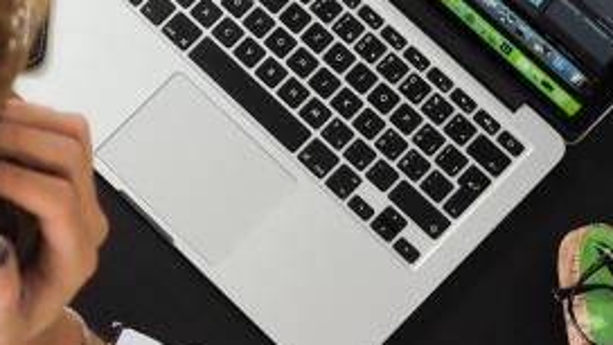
> How big is the keyboard key @ x=251, y=95 along its longest side?
It comes to about 9.2 centimeters.
> what is distance of the keyboard key @ x=251, y=95 to the camera
The depth is 95.8 centimeters.
